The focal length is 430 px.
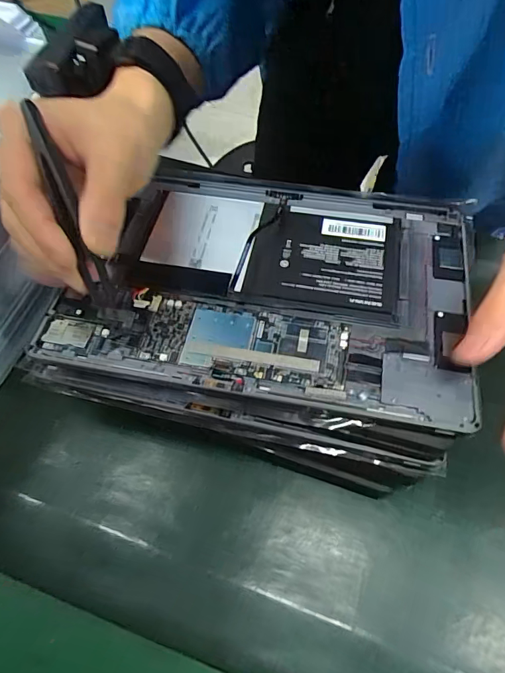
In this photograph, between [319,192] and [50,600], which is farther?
[319,192]

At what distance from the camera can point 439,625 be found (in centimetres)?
25.4

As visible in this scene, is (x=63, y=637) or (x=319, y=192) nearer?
(x=63, y=637)

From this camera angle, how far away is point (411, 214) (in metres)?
0.311

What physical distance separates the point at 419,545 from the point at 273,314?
0.175m

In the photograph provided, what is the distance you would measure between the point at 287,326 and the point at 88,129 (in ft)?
0.508

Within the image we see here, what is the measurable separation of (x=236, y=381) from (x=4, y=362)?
19.7cm

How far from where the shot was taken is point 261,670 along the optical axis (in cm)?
24.8

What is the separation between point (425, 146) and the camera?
331 mm

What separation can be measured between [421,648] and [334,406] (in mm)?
152

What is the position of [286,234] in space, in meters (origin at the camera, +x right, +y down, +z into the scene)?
(0.024, -0.072, 0.303)

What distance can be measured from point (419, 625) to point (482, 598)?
0.143 ft

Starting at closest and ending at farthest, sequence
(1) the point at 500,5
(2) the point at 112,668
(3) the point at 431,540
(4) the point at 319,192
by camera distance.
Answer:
(1) the point at 500,5, (2) the point at 112,668, (3) the point at 431,540, (4) the point at 319,192

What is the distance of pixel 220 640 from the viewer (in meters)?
0.254

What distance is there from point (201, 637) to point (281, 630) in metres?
0.048

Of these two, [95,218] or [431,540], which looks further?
[431,540]

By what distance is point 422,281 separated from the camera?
0.912 feet

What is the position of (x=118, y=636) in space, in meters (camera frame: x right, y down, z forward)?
(-0.078, 0.175, 0.251)

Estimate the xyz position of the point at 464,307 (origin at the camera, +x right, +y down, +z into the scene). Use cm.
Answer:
(13.2, -1.8, 26.7)

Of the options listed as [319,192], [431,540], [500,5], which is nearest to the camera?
[500,5]

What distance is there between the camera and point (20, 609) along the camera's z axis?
259 millimetres

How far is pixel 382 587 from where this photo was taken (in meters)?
0.265

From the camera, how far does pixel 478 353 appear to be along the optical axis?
0.684 feet
